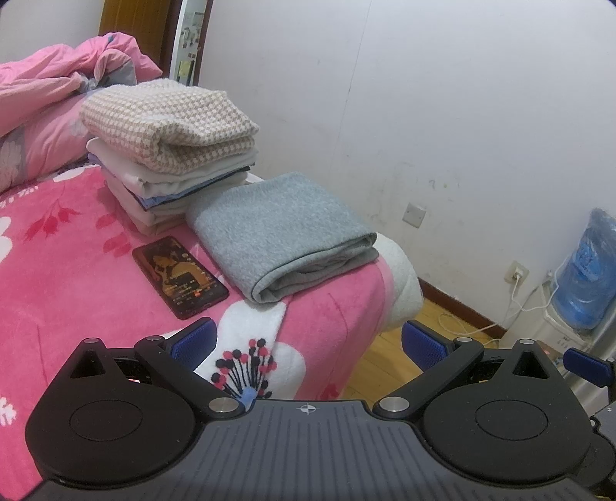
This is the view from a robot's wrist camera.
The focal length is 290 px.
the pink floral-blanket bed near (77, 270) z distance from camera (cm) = 33
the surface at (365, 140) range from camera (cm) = 125
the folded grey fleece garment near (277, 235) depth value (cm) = 39
